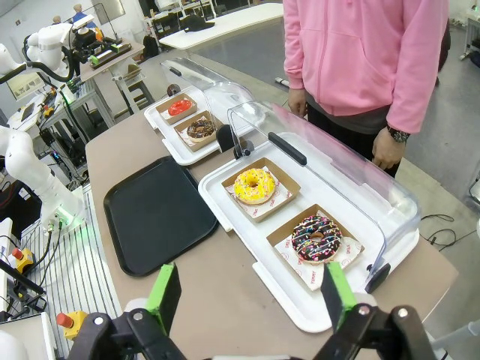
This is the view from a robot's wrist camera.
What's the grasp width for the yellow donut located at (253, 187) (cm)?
9.2
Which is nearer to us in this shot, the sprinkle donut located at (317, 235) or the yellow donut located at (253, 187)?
sprinkle donut
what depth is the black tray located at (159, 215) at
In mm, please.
662
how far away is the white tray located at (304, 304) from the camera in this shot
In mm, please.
432
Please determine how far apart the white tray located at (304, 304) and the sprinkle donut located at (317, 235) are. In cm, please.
12.7
